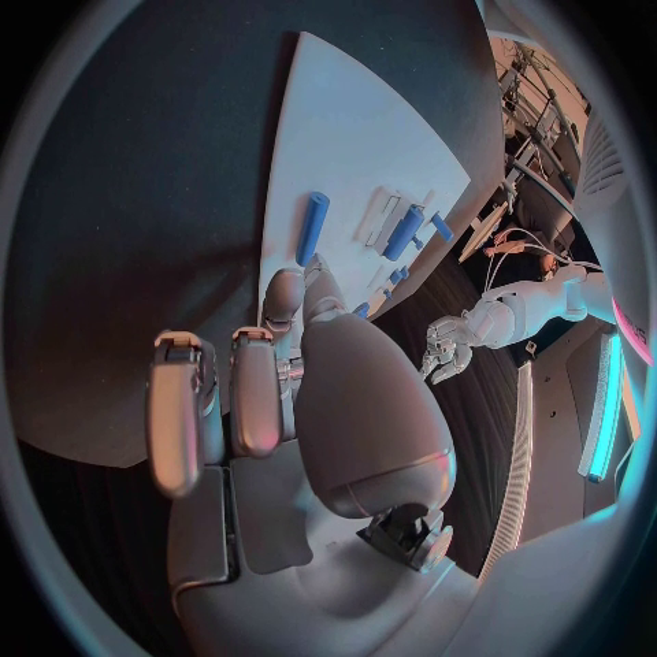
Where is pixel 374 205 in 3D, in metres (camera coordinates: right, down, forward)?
(0.049, -0.095, 0.159)

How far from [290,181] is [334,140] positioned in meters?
0.035

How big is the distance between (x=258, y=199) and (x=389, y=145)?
10.9cm

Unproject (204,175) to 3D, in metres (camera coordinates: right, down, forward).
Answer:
(-0.059, -0.060, 0.068)

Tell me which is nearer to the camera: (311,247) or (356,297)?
(311,247)

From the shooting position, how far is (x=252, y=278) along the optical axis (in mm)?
142

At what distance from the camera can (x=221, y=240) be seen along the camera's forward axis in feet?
0.328

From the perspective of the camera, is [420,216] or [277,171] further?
[420,216]

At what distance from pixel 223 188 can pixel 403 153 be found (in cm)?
14.8

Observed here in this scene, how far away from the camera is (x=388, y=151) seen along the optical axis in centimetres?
11.8

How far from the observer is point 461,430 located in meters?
1.080

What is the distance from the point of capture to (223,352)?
0.183 m

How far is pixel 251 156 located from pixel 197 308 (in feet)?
0.317

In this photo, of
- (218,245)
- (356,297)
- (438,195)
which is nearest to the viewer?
(218,245)

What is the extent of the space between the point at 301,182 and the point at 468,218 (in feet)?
2.103

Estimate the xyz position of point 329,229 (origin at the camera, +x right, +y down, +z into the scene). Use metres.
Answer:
(0.005, -0.069, 0.151)

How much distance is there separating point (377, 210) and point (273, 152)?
112 mm

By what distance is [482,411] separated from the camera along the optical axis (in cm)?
122.8

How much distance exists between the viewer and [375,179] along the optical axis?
13.6cm

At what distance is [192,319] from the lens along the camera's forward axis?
0.410ft

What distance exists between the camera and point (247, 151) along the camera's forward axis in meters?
0.072

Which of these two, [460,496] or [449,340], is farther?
[460,496]

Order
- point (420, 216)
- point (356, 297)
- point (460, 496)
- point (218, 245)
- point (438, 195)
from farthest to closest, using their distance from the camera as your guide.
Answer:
1. point (460, 496)
2. point (356, 297)
3. point (438, 195)
4. point (420, 216)
5. point (218, 245)
